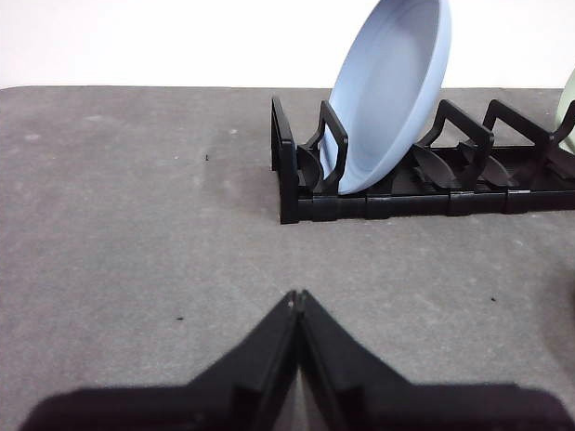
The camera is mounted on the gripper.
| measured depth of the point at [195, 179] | 17.8 in. |
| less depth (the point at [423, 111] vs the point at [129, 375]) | The point at [129, 375]. |
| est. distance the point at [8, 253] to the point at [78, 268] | 2.5 in. |
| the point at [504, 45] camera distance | 28.8 in. |
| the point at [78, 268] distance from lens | 12.8 in. |
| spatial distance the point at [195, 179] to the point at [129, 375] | 9.5 in. |
